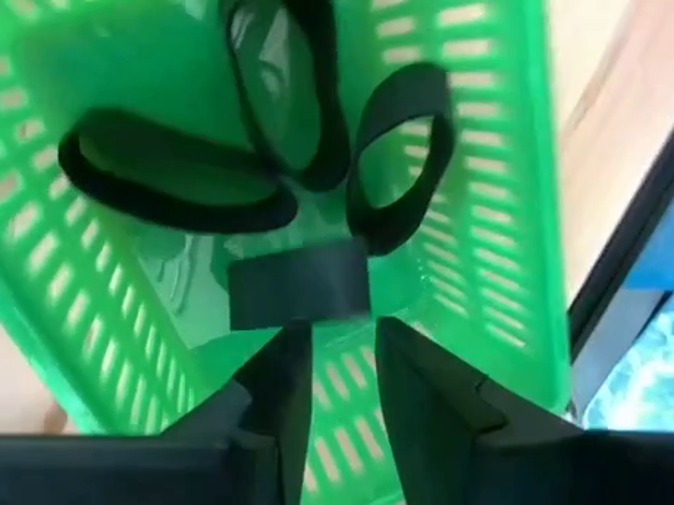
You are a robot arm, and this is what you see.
[request] Is the point at (x=122, y=401) further back in the scene than the point at (x=259, y=220)?
[reply] No.
[request] i need the depth for the point at (x=439, y=231)
[reply] I'd say 0.151 meters.
[request] Calculate the distance from the point at (x=645, y=118) to the point at (x=143, y=94).
[reply] Close to 0.181 meters.
[request] Report the depth value at the point at (x=645, y=118).
[reply] I'd estimate 0.188 meters.
[request] how far is it the point at (x=259, y=220) to the point at (x=504, y=200)
[reply] My estimate is 0.064 meters.
[request] How far is it from the point at (x=439, y=231) over to the point at (x=276, y=301)?
[reply] Around 0.061 meters.
[request] Can you tell how far the point at (x=143, y=94) is from the camera?
[reply] 0.121 meters.
[request] Please report the distance between the lens and the point at (x=504, y=200).
[reply] Depth: 0.121 meters.
